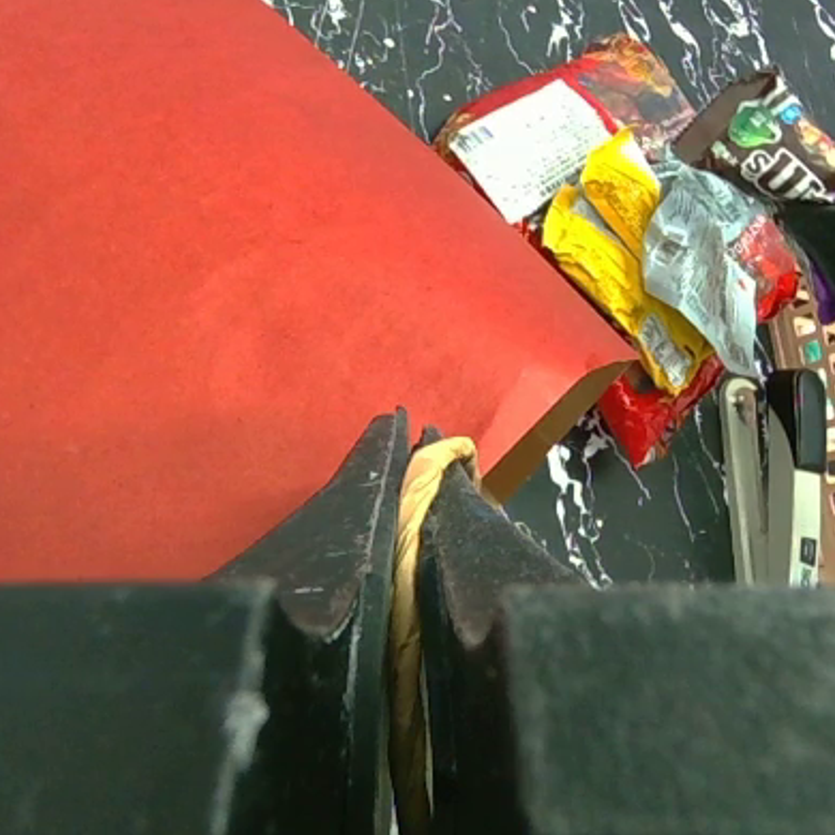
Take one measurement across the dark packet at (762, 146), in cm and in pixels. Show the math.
Real size: about 6.8 cm
Edge pixels: (716, 100), (816, 200)
Size in the image = sqrt((816 - 716)^2 + (200 - 100)^2) = 141 px
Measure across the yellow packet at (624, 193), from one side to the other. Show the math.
Real size: about 5.0 cm
Edge pixels: (599, 147), (645, 230)
Size in the image = sqrt((645 - 599)^2 + (230 - 147)^2) = 95 px
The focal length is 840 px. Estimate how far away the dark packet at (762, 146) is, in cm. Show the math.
Depth = focal length * real size / size in the image = 840 * 6.8 / 141 = 40.5 cm
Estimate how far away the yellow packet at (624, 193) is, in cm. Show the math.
Depth = focal length * real size / size in the image = 840 * 5.0 / 95 = 44.2 cm
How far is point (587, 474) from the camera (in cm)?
47.6
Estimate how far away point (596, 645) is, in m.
0.032
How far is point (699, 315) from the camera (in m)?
0.427
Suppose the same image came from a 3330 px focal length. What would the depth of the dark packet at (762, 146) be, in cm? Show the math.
Depth = focal length * real size / size in the image = 3330 * 6.8 / 141 = 160.6 cm
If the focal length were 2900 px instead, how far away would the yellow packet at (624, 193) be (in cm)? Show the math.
Depth = focal length * real size / size in the image = 2900 * 5.0 / 95 = 152.6 cm
